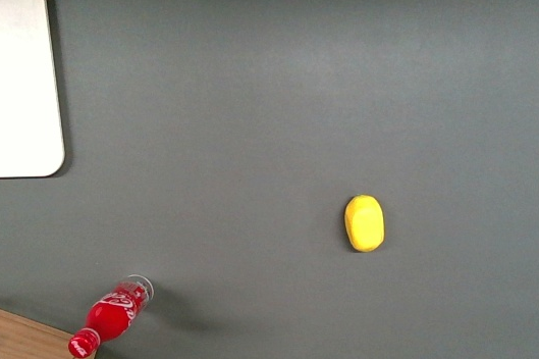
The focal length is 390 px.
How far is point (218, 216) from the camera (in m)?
0.59
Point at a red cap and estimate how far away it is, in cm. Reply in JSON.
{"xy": [86, 341], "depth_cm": 43.5}
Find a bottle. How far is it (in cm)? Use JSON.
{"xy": [112, 313], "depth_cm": 49.3}
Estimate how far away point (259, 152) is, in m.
0.57
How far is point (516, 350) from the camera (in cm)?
63.0
